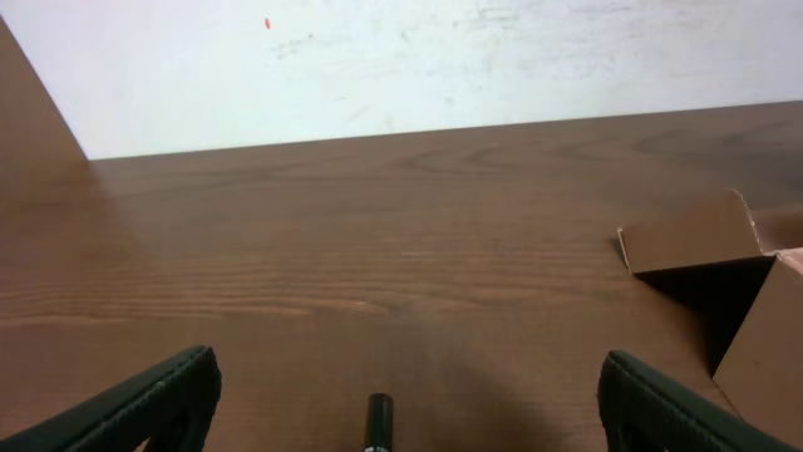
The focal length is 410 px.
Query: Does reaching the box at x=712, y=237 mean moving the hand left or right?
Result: Easy: right.
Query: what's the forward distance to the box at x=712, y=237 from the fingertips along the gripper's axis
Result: 13.4 cm more.
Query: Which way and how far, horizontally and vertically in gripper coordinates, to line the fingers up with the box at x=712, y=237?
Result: Move 17.6 cm to the right and 3.5 cm down.
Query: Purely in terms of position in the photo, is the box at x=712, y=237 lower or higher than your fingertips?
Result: The box at x=712, y=237 is higher in the photo.
